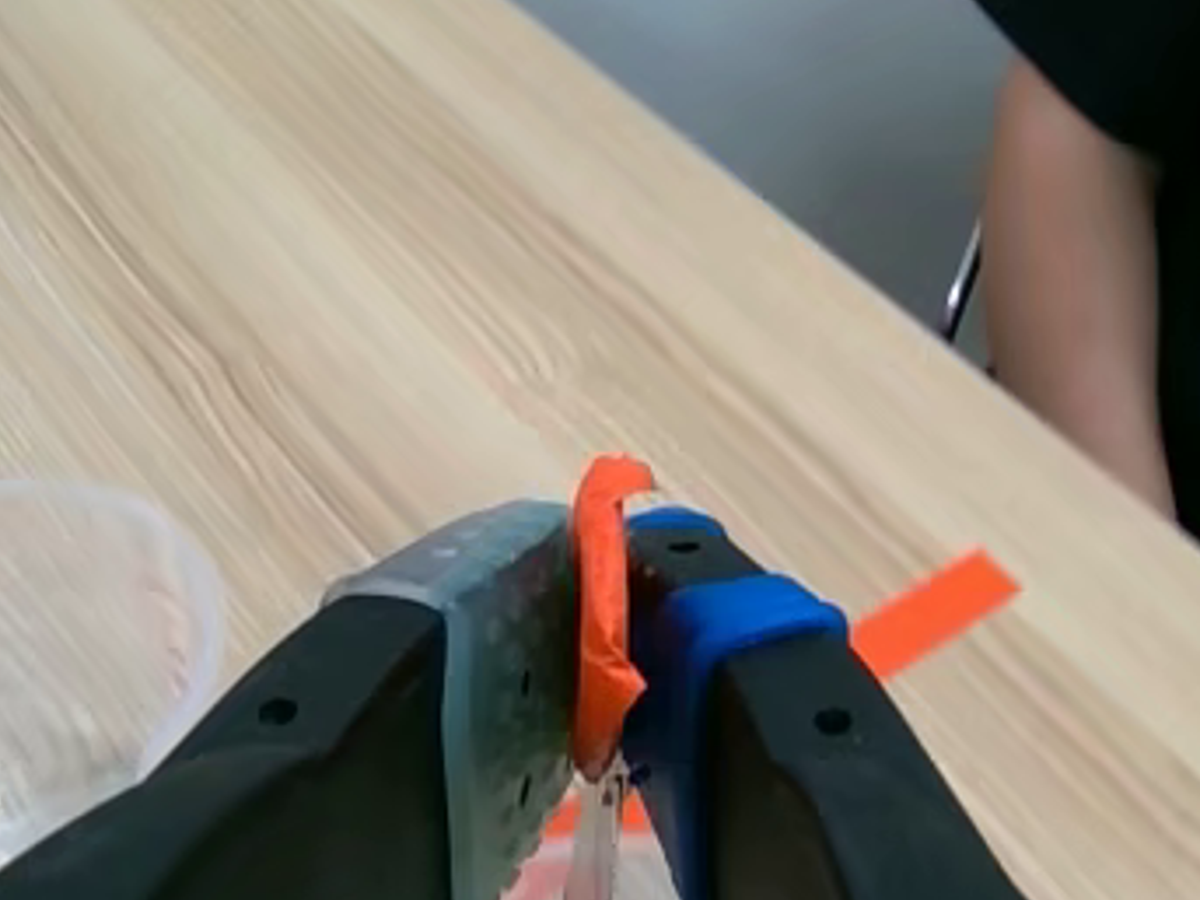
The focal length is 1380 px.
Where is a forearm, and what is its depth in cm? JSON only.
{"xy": [1068, 281], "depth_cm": 63.8}
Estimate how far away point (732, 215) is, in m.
0.54
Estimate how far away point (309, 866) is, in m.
0.08
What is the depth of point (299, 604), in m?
0.39
